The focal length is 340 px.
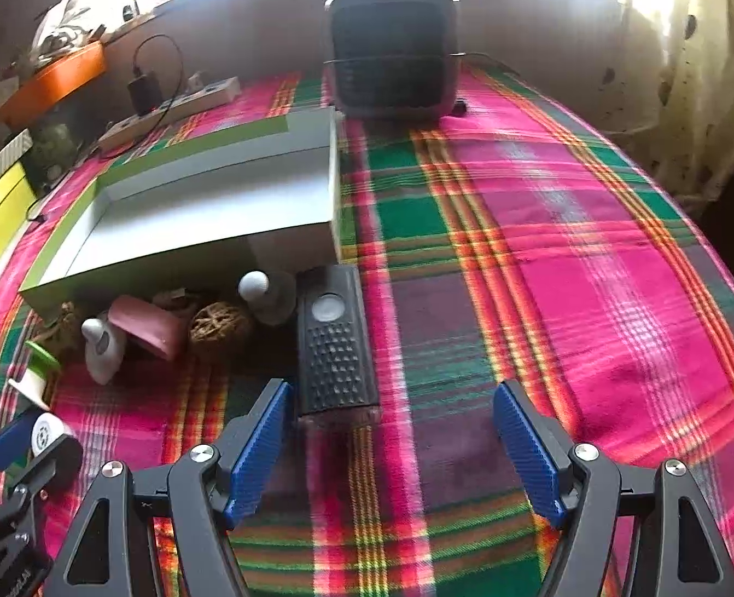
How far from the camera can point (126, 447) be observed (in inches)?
4.58

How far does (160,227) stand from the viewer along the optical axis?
212mm

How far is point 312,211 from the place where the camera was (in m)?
0.197

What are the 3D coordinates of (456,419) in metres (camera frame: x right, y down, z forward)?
(0.033, 0.045, 0.117)

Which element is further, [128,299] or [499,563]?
[128,299]

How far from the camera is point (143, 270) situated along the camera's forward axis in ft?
0.466

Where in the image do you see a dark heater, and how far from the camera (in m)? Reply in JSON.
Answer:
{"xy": [393, 57], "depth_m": 0.226}

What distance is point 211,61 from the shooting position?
0.458 m

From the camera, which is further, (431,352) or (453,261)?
(453,261)

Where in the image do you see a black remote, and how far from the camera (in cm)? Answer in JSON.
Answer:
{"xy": [334, 342], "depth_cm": 11.8}

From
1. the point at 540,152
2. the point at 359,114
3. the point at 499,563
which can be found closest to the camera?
the point at 499,563

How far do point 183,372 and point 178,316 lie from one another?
2.6cm

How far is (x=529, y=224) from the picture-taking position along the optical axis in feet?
0.588

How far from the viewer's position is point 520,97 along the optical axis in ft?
1.093

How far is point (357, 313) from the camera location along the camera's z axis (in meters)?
0.126

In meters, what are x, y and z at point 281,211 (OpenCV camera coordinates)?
(-0.054, -0.054, 0.202)

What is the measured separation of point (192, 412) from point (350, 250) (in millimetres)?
113

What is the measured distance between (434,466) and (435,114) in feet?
0.903

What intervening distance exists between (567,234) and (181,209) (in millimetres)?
266
